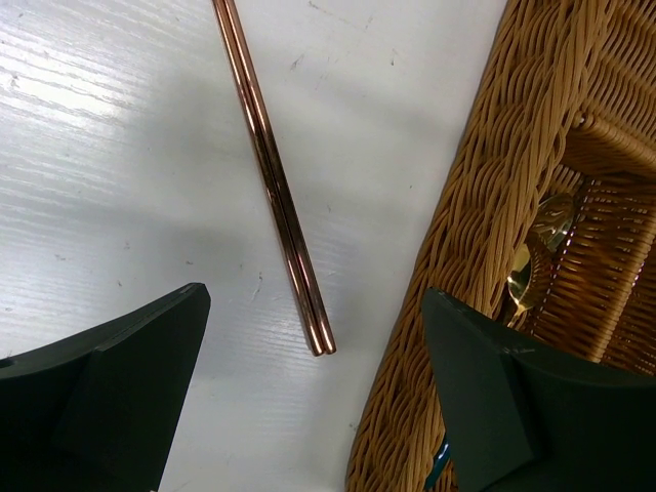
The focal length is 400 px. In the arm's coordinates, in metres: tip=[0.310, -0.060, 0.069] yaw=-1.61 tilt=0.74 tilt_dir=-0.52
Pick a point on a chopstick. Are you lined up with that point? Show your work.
Chopstick: at (294, 250)
Spot straight below the gripper: (270, 256)
Error right in the picture ≈ 0.012 m
Error up in the picture ≈ 0.002 m
Picture right, in the arm's axes = (cos(yaw), sin(yaw)) = (cos(-1.61), sin(-1.61)) = (-0.039, -0.999)
Picture up, in the arm's axes = (-sin(yaw), cos(yaw)) = (0.999, -0.039)
Move = error right * picture right + error up * picture up = 0.012 * (-0.039, -0.999) + 0.002 * (0.999, -0.039) = (0.002, -0.012) m
New position = tip + move = (0.310, -0.060) + (0.002, -0.012) = (0.312, -0.072) m
Distance to move = sqrt(0.002^2 + (-0.012)^2) = 0.012 m
Lined up (within 0.02 m)? 0.012 < 0.02, so yes
